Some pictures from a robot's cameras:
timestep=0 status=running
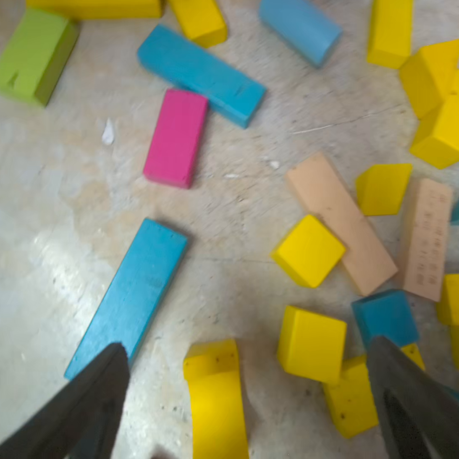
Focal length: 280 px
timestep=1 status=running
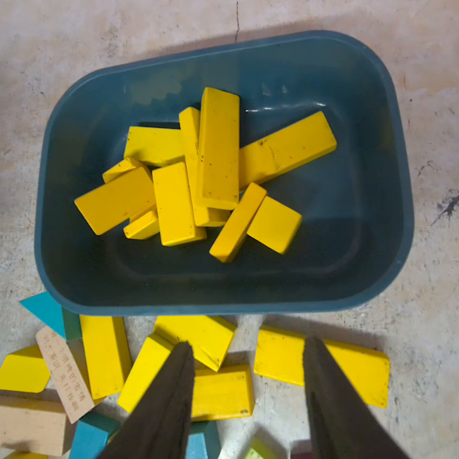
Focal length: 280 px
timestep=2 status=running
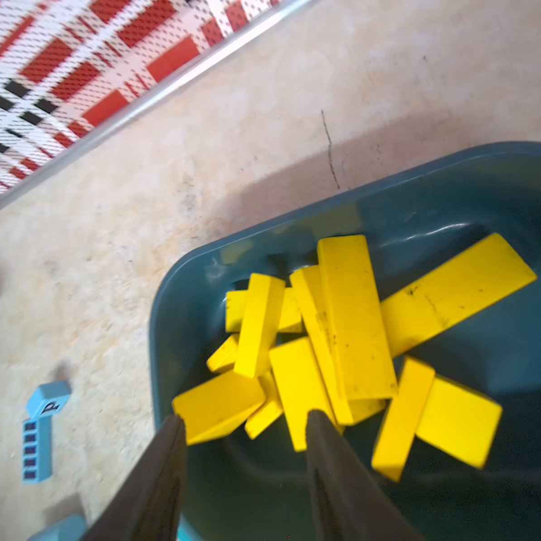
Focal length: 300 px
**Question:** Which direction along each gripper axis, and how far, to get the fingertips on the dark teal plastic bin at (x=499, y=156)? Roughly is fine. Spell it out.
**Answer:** Eleven centimetres to the right, then seven centimetres up, then eight centimetres forward

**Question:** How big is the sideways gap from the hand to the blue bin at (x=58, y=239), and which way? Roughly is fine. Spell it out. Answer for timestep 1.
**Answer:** Fourteen centimetres to the left

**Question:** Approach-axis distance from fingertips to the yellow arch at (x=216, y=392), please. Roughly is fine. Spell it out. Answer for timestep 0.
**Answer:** Three centimetres

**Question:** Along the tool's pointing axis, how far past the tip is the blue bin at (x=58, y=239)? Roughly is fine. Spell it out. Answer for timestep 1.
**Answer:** Eleven centimetres

